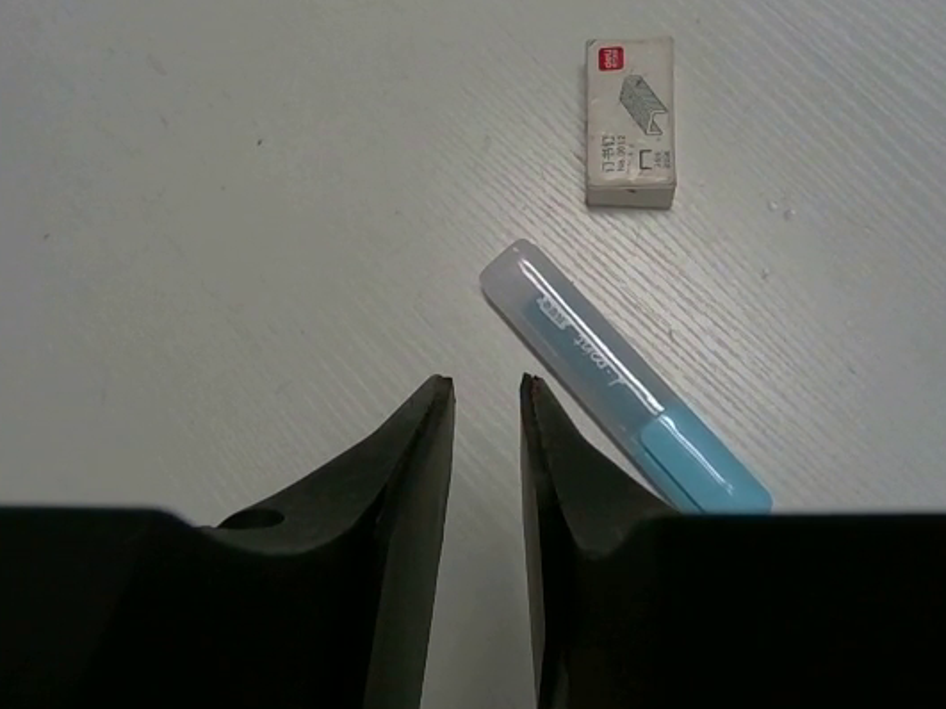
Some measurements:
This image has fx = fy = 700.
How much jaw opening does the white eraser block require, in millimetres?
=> 28 mm
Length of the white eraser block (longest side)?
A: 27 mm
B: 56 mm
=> B
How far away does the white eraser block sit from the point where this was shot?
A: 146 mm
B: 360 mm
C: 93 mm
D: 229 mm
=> D
